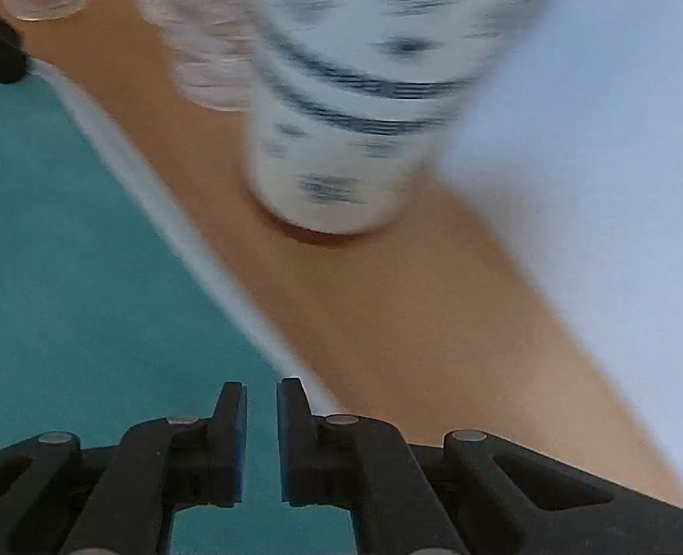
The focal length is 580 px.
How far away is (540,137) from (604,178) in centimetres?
3.1

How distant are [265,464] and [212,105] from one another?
164mm

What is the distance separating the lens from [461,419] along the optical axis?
0.760ft

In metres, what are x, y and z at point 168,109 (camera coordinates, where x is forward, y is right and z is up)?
(0.263, -0.082, 0.081)

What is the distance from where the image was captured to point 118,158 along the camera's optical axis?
0.244m

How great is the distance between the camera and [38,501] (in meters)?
0.063

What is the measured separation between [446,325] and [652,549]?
0.192 m

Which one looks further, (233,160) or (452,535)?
(233,160)

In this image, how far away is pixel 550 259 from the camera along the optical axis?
25.1 centimetres

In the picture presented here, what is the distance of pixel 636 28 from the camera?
162mm

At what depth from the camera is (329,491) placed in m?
0.093

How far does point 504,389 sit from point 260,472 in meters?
0.110

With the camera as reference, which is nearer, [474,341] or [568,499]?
[568,499]

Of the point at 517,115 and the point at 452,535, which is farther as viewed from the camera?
the point at 517,115

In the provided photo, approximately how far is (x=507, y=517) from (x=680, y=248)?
16.9cm

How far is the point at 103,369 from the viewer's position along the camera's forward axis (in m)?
0.202

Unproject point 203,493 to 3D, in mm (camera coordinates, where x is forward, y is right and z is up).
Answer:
(90, -22, -36)

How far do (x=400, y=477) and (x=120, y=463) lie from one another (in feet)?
0.131

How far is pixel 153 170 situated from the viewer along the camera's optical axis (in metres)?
0.247

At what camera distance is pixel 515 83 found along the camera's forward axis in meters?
0.215

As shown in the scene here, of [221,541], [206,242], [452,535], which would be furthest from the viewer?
[206,242]

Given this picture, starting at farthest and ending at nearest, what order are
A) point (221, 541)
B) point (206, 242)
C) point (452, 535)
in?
1. point (206, 242)
2. point (221, 541)
3. point (452, 535)

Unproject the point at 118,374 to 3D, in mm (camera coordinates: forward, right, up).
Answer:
(202, -82, -36)
